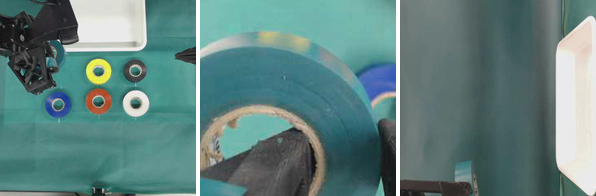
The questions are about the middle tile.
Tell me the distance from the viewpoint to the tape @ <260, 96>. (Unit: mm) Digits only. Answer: 144
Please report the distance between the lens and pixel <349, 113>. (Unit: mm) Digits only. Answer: 145
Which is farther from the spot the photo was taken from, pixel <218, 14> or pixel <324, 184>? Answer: pixel <218, 14>
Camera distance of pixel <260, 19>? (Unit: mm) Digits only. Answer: 367
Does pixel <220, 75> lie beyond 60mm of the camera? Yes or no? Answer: yes
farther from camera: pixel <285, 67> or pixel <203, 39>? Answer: pixel <203, 39>
